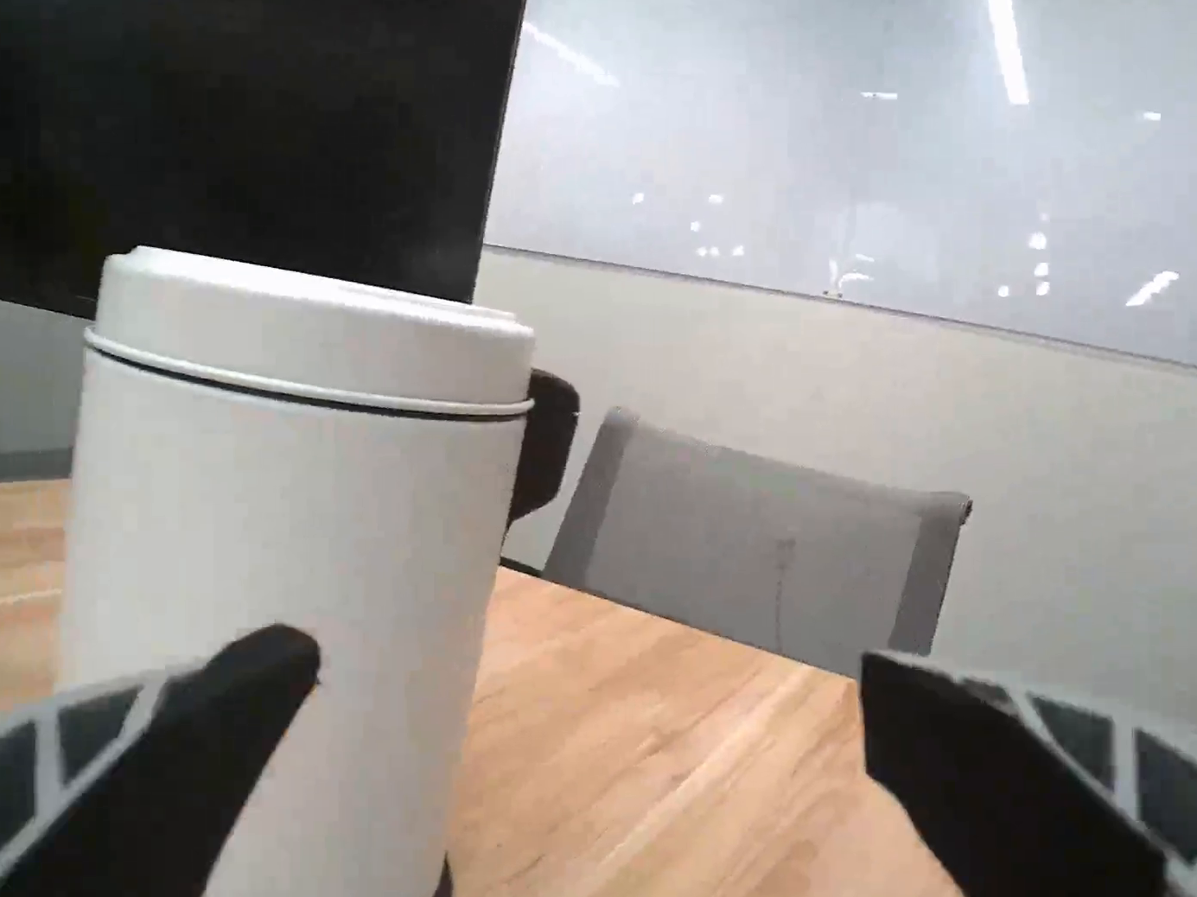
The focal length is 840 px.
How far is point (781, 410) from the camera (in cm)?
251.3
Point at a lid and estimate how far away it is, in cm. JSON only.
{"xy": [182, 314], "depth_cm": 24.8}
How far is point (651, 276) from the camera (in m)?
2.731
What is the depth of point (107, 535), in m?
0.264
